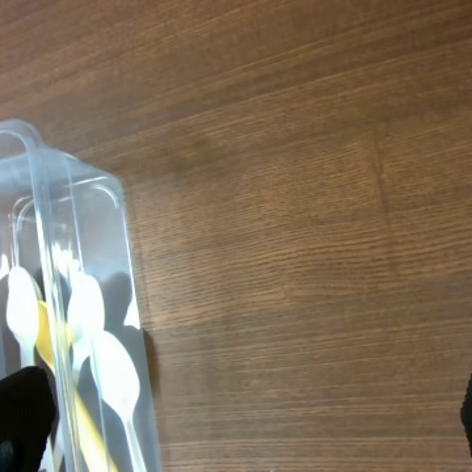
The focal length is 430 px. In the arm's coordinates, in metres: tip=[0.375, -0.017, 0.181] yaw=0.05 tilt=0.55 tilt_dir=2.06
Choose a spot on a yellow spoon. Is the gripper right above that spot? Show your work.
Yellow spoon: pixel (91, 450)
Going straight down, the gripper lands at: (330, 305)
Offset right in the picture ≈ -0.176 m
Offset up in the picture ≈ -0.113 m
Picture right, in the arm's axes = (cos(yaw), sin(yaw)) = (cos(0.05), sin(0.05)) = (0.999, 0.050)
Picture up, in the arm's axes = (-sin(yaw), cos(yaw)) = (-0.050, 0.999)
Move = offset right × picture right + offset up × picture up = -0.176 × (0.999, 0.050) + (-0.113) × (-0.050, 0.999) = (-0.170, -0.122) m
Target = tip + move = (0.375, -0.017) + (-0.170, -0.122) = (0.205, -0.139) m
Distance to move = √((-0.170)² + (-0.122)²) = 0.209 m
Lined up (within 0.02 m)? 0.209 ≥ 0.02, so no
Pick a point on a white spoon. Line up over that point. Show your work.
White spoon: pixel (113, 369)
Going straight down, the gripper lands at: (330, 305)
Offset right in the picture ≈ -0.154 m
Offset up in the picture ≈ -0.049 m
Picture right, in the arm's axes = (cos(yaw), sin(yaw)) = (cos(0.05), sin(0.05)) = (0.999, 0.050)
Picture up, in the arm's axes = (-sin(yaw), cos(yaw)) = (-0.050, 0.999)
Move = offset right × picture right + offset up × picture up = -0.154 × (0.999, 0.050) + (-0.049) × (-0.050, 0.999) = (-0.151, -0.057) m
Target = tip + move = (0.375, -0.017) + (-0.151, -0.057) = (0.224, -0.074) m
Distance to move = √((-0.151)² + (-0.057)²) = 0.161 m
Already lined up (within 0.02 m)? 0.161 ≥ 0.02, so no
